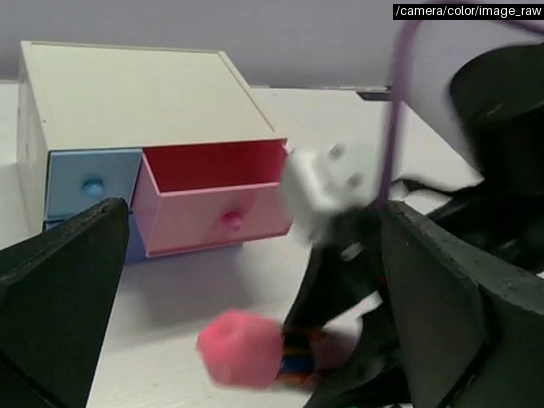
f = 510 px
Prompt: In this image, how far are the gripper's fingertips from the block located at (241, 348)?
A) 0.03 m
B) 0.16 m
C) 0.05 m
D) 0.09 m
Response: B

